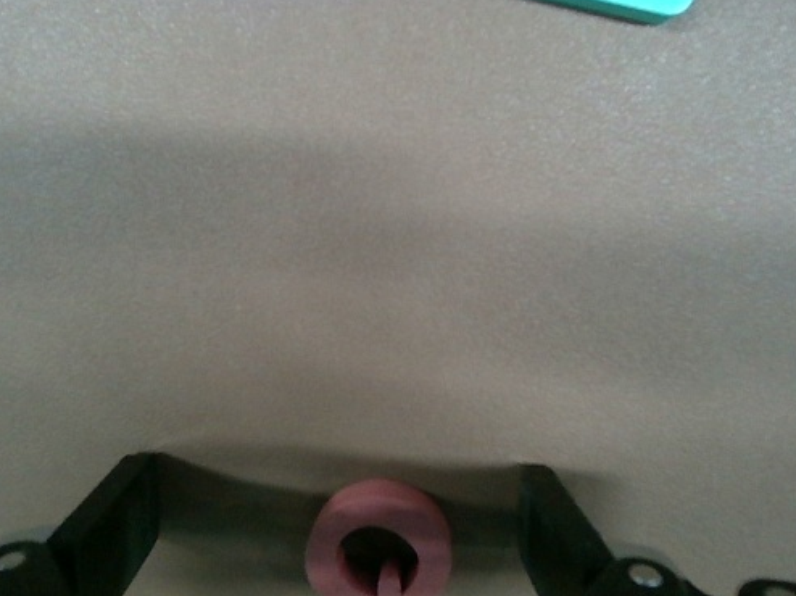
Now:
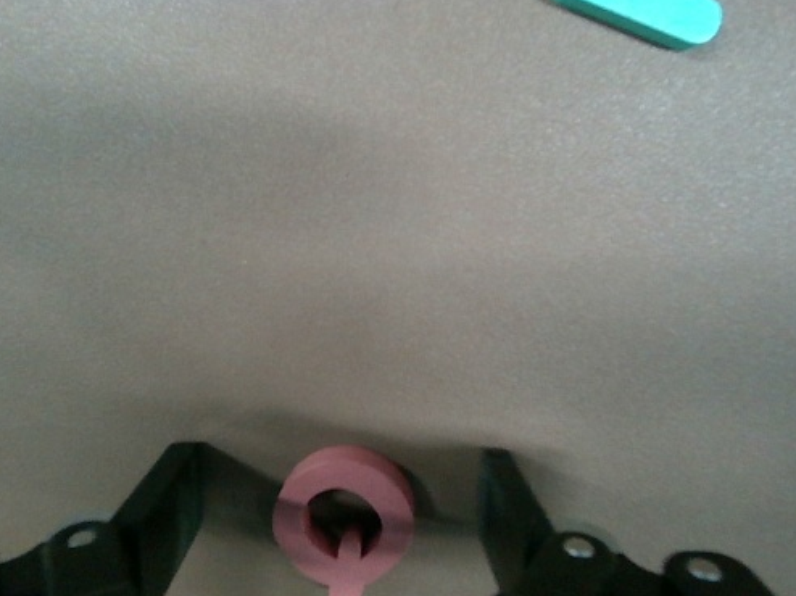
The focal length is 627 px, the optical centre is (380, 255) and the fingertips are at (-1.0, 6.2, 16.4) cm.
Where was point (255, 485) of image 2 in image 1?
[284, 530]
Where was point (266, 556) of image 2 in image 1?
out of view
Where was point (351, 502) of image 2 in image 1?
[384, 538]
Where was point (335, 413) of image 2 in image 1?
[354, 445]
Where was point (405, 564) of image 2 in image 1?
[449, 595]
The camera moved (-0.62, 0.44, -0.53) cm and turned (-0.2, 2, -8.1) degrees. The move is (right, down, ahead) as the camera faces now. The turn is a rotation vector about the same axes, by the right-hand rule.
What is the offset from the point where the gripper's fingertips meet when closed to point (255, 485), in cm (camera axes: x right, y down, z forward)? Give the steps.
Match in image 1: (284, 530)
Lens distortion: small
With the camera's turn undone = (284, 530) rotated by (0.2, -2, 8.1) degrees = (224, 511)
Shift in x = 224 − 255 = -31 px
Pixels from centre = 224 − 380 = -156 px
Depth = (focal length × move right − pixels from centre × move ahead) ÷ shift = (627 × (-0.62) − (-156) × (-0.53)) ÷ (-31) = (-388.74 − 82.68) ÷ (-31) = -471.42 ÷ (-31) = 15.2 cm
Right of the camera = (x − centre x) × depth ÷ focal length = (255 − 380) × 15.2 ÷ 627 = -3.0 cm
Down from the camera = (y − centre y) × depth ÷ focal length = (485 − 255) × 15.2 ÷ 627 = 5.6 cm
From the fingertips = (right, down, depth) − fingertips = (-3.0, 5.6, 15.2) − (-1.0, 6.2, 16.4) = (-2.0, -0.6, -1.2) cm
If I closed now, would that point be between the fingertips? maybe
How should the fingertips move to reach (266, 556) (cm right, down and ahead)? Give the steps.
Match in image 1: out of view, so can't triangulate
Depth ≈ 15.2 cm
Right of the camera = (x − centre x) × depth ÷ focal length = (266 − 380) × 15.2 ÷ 627 = -2.8 cm
Down from the camera = (y − centre y) × depth ÷ focal length = (556 − 255) × 15.2 ÷ 627 = 7.3 cm
From the fingertips = (right, down, depth) − fingertips = (-2.8, 7.3, 15.2) − (-1.0, 6.2, 16.4) = (-1.8, 1.1, -1.2) cm
If I closed now, would that point be between the fingertips? maybe
